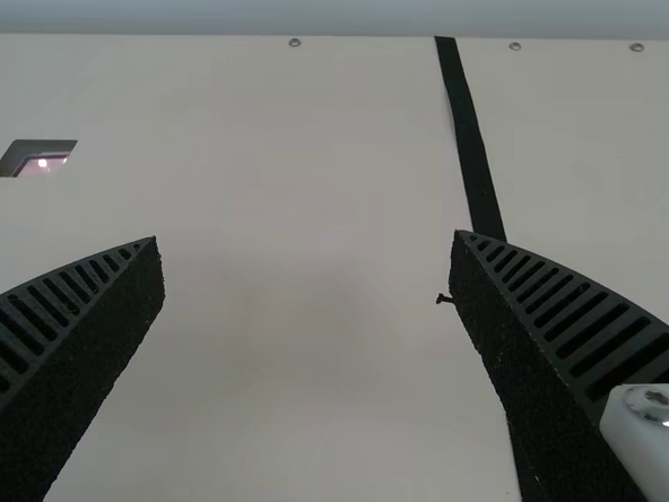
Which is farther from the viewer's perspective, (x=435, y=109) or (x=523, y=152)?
(x=435, y=109)

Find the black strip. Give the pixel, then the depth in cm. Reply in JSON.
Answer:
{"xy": [469, 138], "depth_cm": 41.3}

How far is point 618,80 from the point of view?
0.470m

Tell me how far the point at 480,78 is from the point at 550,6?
0.159m

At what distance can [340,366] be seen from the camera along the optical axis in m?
0.282

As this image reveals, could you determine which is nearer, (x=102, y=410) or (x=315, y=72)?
(x=102, y=410)

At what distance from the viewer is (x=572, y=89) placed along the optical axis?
459 mm

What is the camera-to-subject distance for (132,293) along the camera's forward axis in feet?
0.343

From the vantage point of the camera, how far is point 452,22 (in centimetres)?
54.4

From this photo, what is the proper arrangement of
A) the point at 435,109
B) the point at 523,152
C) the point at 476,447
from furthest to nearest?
the point at 435,109 → the point at 523,152 → the point at 476,447

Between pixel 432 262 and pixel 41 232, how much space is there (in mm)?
307

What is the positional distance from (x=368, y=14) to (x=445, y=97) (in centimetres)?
17.8

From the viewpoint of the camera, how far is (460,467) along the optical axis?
9.69 inches

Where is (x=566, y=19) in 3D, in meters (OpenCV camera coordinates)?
(0.283, -0.282, 0.535)

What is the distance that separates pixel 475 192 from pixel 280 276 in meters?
0.177

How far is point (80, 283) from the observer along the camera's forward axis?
0.309 feet

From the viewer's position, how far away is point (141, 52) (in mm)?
508

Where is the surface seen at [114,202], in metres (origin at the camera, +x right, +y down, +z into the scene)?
(-0.183, -0.040, 0.367)
